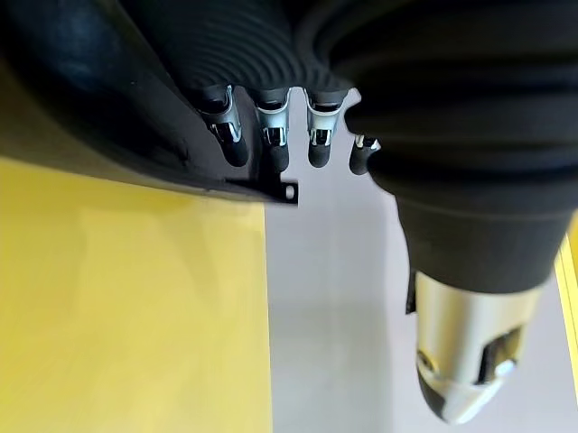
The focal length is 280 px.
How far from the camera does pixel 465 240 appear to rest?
0.202ft

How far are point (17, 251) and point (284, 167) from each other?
0.486ft

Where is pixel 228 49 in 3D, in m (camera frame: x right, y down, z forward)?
(-0.017, -0.046, 0.072)

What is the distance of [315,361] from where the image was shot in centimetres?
64.5

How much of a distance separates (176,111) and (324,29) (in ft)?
0.360

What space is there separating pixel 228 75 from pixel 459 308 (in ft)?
0.293

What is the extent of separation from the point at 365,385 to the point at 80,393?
2.060ft

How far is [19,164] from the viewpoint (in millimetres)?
103

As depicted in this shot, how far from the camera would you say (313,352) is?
647 mm

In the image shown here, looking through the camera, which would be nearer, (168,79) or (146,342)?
(168,79)

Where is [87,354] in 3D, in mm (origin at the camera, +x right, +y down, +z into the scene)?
(-96, 57, 131)

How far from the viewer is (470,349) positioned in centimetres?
7.4

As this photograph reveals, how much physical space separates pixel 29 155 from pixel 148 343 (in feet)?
0.380

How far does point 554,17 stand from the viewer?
0.038m

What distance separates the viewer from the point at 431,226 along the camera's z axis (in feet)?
0.215

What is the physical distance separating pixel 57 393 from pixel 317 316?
569 millimetres

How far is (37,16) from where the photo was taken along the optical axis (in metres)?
0.067

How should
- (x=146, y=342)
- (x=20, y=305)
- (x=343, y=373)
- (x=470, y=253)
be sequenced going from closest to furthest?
1. (x=470, y=253)
2. (x=20, y=305)
3. (x=146, y=342)
4. (x=343, y=373)

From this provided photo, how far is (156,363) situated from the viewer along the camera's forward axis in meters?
0.172

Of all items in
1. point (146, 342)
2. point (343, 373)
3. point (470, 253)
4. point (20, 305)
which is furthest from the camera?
point (343, 373)

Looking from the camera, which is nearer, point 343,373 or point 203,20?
point 203,20

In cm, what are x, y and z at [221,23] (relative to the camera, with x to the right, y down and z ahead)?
(-1.7, -4.8, 6.4)
